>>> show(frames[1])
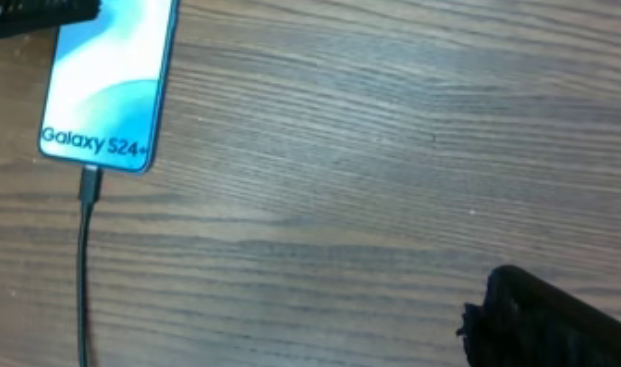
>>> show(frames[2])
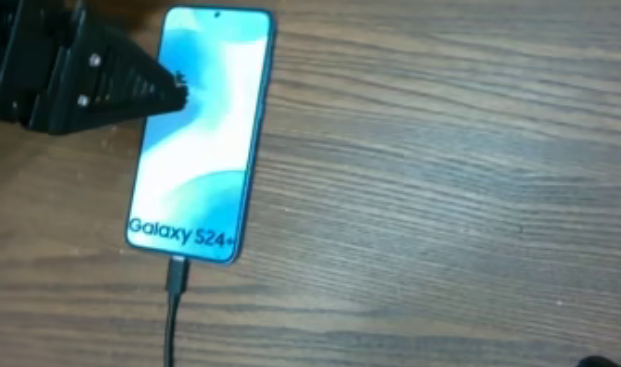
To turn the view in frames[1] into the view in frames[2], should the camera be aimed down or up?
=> up
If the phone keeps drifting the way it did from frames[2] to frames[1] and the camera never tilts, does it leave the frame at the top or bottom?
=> top
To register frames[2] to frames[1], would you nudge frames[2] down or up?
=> up
